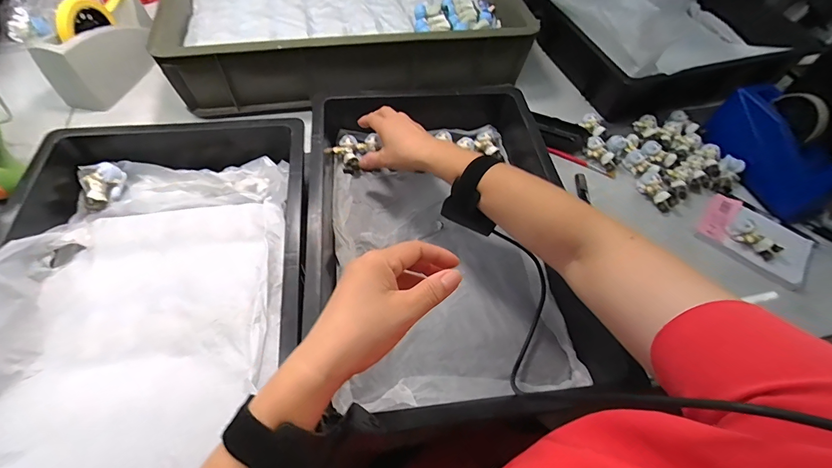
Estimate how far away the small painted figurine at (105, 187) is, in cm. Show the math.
Endpoints: (102, 162), (102, 209)
True size ≈ 6.0 cm
Size in the image = 209 - 162 = 47 px
Focal length ≈ 380 px
Distance = focal length · true size / size in the image = 380 · 6.0 / 47 = 48.5 cm
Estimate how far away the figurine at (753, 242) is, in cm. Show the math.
Endpoints: (732, 223), (773, 258)
True size ≈ 7.0 cm
Size in the image = √((773 - 732)² + (258 - 223)²) = 54 px
Distance = focal length · true size / size in the image = 380 · 7.0 / 54 = 49.3 cm
